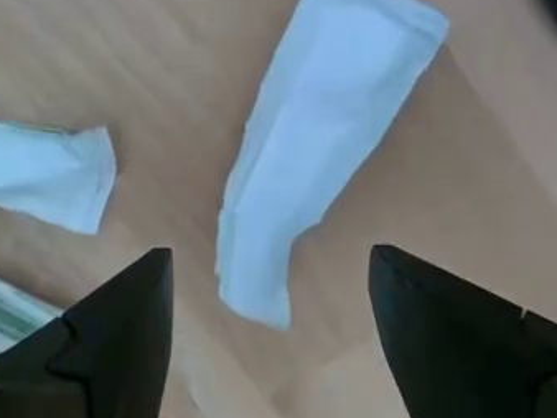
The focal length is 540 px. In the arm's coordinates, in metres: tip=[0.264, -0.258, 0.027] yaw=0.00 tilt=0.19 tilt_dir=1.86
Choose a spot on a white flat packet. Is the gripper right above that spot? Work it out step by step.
White flat packet: at (322, 125)
Going straight down, the gripper lands at: (265, 233)
Offset right in the image ~ 0.013 m
Offset up in the image ~ 0.026 m
Image right, in the arm's axes = (cos(yaw), sin(yaw)) = (cos(0.00), sin(0.00)) = (1.000, 0.000)
Image up, in the arm's axes = (-sin(yaw), cos(yaw)) = (0.000, 1.000)
Move = offset right * image right + offset up * image up = 0.013 * (1.000, 0.000) + 0.026 * (0.000, 1.000) = (0.013, 0.026) m
Goal = tip + move = (0.264, -0.258) + (0.013, 0.026) = (0.277, -0.232) m
Distance to move = sqrt(0.013**2 + 0.026**2) = 0.029 m
Lined up (within 0.02 m)? 0.029 >= 0.02, so no
